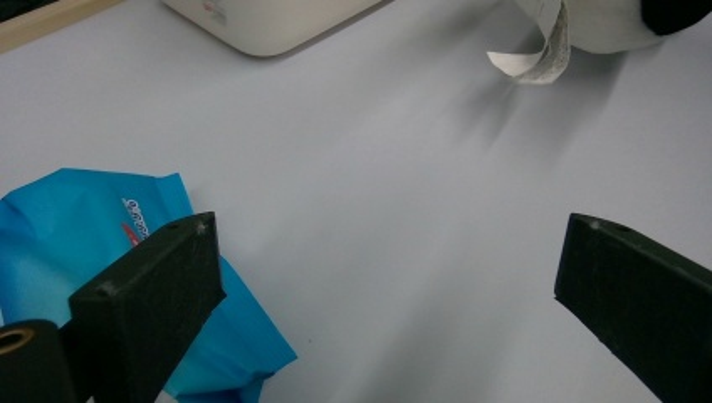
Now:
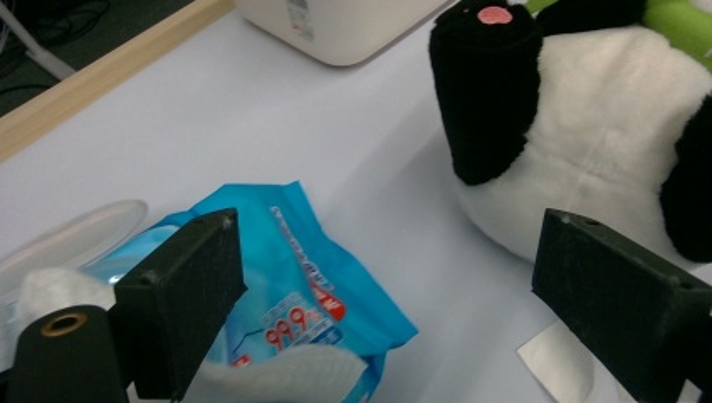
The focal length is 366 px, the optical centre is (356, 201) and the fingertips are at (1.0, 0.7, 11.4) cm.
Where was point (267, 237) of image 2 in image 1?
[101, 235]
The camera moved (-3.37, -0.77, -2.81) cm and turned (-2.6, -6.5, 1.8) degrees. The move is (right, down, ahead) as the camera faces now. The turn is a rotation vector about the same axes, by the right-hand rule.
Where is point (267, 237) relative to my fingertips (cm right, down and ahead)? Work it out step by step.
Match in image 1: (101, 235)
Lens distortion: small
Without the rotation = (101, 235) rotated by (2.6, 6.5, -1.8) degrees = (160, 223)
Disparity in x = 160 - 267 = -107 px
Pixels from centre = 160 - 356 = -196 px
Depth = (focal length × move right - pixels from centre × move ahead) / disparity = (366 × (-3.37) - (-196) × (-2.81)) / (-107) = (-1233.42 - 550.76) / (-107) = -1784.18 / (-107) = 16.7 cm
Right of the camera = (x - centre x) × depth / focal length = (267 - 356) × 16.7 / 366 = -4.1 cm
Down from the camera = (y - centre y) × depth / focal length = (237 - 201) × 16.7 / 366 = 1.6 cm
From the fingertips = (right, down, depth) - fingertips = (-4.1, 1.6, 16.7) - (1.0, 0.7, 11.4) = (-5.1, 0.9, 5.3) cm
If I closed now, would that point be between the fingertips? no
